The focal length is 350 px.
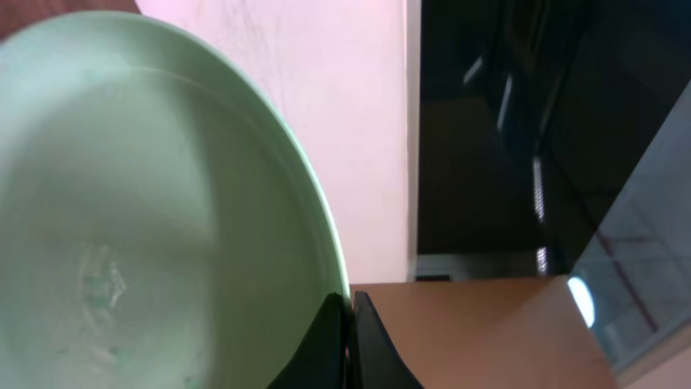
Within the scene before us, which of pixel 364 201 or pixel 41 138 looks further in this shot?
pixel 364 201

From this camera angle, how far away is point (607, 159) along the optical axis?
738 mm

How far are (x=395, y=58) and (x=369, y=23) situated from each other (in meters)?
0.065

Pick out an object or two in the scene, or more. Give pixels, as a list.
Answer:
- tilted mint-green plate (141, 216)

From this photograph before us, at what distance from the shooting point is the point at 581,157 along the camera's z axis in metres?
0.743

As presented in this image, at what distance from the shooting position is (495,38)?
1.858 feet

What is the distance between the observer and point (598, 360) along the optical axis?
2.505 feet

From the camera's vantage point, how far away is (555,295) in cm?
90.0

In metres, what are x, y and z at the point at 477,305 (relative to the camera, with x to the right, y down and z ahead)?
(0.346, 0.287, 0.891)

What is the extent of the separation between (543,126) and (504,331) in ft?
1.580

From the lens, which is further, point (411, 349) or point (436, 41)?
point (411, 349)

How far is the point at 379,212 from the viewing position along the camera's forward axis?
763 millimetres

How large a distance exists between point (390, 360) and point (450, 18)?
1.909 feet

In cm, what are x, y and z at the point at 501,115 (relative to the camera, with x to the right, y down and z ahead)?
(30.9, -15.1, 67.7)

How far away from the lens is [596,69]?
1.990ft

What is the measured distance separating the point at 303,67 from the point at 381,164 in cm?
23.6

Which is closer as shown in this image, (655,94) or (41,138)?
(41,138)

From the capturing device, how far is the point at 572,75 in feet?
2.027
